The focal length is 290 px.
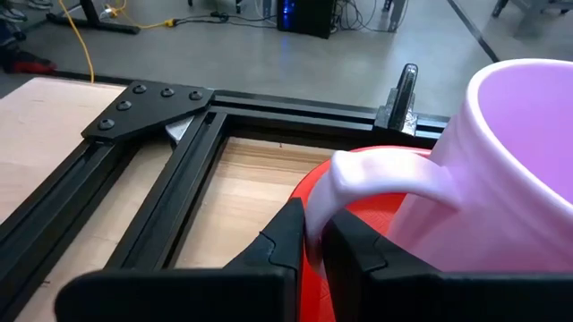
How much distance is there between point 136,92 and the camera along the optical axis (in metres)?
0.199

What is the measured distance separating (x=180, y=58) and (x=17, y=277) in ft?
7.531

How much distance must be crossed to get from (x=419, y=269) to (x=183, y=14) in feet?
10.439

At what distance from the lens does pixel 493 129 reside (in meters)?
0.101

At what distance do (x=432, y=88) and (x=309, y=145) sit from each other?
212.7 cm

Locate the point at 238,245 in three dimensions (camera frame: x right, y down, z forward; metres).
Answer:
(-0.026, 0.042, 0.149)

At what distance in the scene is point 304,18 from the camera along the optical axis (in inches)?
97.21

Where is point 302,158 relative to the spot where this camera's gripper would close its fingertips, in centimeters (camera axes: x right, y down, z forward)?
(-0.1, -2.2, 8.4)

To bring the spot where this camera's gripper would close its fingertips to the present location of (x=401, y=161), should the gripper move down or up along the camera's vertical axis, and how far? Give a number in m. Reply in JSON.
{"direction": "up", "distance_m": 0.020}

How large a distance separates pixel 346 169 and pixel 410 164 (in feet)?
0.054

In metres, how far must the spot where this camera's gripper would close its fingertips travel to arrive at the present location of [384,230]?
0.060

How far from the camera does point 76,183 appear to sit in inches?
5.91

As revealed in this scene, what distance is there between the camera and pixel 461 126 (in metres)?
0.074

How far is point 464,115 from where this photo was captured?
0.243 ft

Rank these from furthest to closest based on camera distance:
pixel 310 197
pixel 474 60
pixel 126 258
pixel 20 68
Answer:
pixel 474 60, pixel 20 68, pixel 126 258, pixel 310 197

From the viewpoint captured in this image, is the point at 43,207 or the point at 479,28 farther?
the point at 479,28

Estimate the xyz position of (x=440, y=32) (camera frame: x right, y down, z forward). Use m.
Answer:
(1.432, -1.238, 2.712)

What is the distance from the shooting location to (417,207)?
0.309ft

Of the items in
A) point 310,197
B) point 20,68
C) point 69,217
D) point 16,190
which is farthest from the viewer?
point 20,68

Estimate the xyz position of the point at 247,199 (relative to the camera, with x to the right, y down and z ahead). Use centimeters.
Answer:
(-2.4, 2.1, 17.0)

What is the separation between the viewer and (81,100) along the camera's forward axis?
0.232m

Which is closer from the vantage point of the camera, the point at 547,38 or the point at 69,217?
the point at 69,217

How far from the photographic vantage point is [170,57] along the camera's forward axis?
2.151 m

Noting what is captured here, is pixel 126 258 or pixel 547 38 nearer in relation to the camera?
pixel 126 258

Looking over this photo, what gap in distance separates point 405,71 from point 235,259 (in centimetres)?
18.8

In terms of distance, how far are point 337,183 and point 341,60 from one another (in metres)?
2.354

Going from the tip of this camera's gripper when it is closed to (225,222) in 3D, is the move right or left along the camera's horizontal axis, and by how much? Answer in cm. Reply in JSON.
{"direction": "left", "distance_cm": 4.5}
